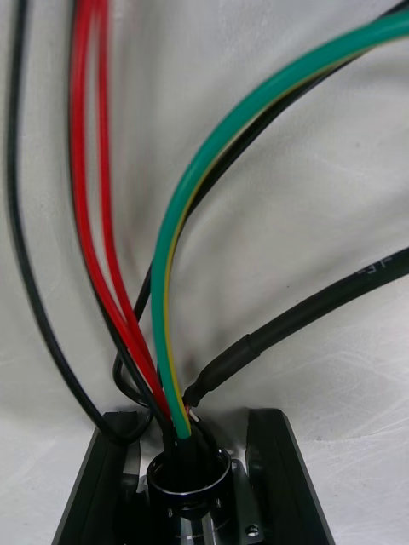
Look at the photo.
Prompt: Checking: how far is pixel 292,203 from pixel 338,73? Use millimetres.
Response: Looks like 28 millimetres.

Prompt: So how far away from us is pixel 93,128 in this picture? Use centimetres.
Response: The depth is 7.7 centimetres.

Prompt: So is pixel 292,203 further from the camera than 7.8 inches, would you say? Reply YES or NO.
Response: NO

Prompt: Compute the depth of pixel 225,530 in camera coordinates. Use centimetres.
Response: About 8.2 centimetres.

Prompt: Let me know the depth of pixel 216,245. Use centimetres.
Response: Depth: 8.6 centimetres.

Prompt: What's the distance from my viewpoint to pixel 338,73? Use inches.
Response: Around 2.7 inches.

